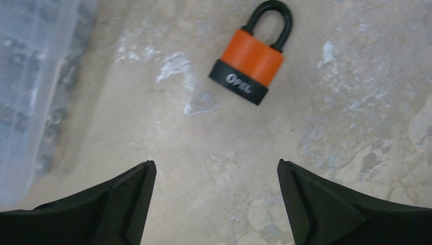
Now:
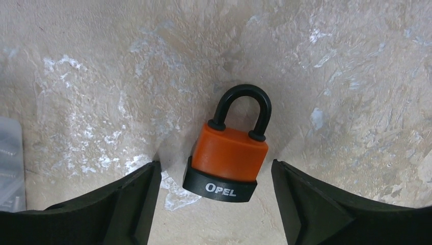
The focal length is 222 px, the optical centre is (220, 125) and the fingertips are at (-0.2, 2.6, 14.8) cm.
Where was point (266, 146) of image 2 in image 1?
[282, 56]
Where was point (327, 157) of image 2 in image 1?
[330, 92]
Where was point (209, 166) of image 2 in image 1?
[233, 60]
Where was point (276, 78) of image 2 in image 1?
[300, 6]
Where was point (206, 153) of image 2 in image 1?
[234, 48]
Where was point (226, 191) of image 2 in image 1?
[244, 84]
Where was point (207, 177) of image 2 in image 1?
[230, 68]
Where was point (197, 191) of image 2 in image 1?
[218, 79]
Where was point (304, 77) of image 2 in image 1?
[323, 9]
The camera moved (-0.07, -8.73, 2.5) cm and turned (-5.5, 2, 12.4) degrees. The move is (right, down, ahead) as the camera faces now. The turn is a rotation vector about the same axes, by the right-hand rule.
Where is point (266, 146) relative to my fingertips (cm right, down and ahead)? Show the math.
Same point in image 1: (282, 56)
Lens distortion: small
Without the rotation = (282, 56) rotated by (5.5, -2, -12.4) degrees = (257, 21)
Parallax in y = 21 − 146 = -125 px
Pixels from centre = 21 − 125 = -104 px
Depth = (focal length × move down − pixels from centre × move ahead) ÷ parallax = (222 × (-8.73) − (-104) × 2.5) ÷ (-125) = (-1938.06 − (-260)) ÷ (-125) = -1678.06 ÷ (-125) = 13.4 cm
Right of the camera = (x − centre x) × depth ÷ focal length = (266 − 220) × 13.4 ÷ 222 = 2.8 cm
Down from the camera = (y − centre y) × depth ÷ focal length = (146 − 125) × 13.4 ÷ 222 = 1.3 cm
From the fingertips = (right, down, depth) − fingertips = (2.8, 1.3, 13.4) − (-0.2, 2.6, 14.8) = (3.0, -1.3, -1.4) cm
Between the fingers? no
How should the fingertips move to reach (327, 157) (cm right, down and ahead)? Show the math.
Same point in image 1: (330, 92)
Lens distortion: small
Without the rotation = (330, 92) rotated by (5.5, -2, -12.4) degrees = (311, 48)
Parallax in y = 48 − 157 = -109 px
Pixels from centre = 48 − 125 = -77 px
Depth = (focal length × move down − pixels from centre × move ahead) ÷ parallax = (222 × (-8.73) − (-77) × 2.5) ÷ (-109) = (-1938.06 − (-192.5)) ÷ (-109) = -1745.56 ÷ (-109) = 16.0 cm
Right of the camera = (x − centre x) × depth ÷ focal length = (327 − 220) × 16.0 ÷ 222 = 7.7 cm
Down from the camera = (y − centre y) × depth ÷ focal length = (157 − 125) × 16.0 ÷ 222 = 2.3 cm
From the fingertips = (right, down, depth) − fingertips = (7.7, 2.3, 16.0) − (-0.2, 2.6, 14.8) = (7.9, -0.3, 1.2) cm
Between the fingers? no
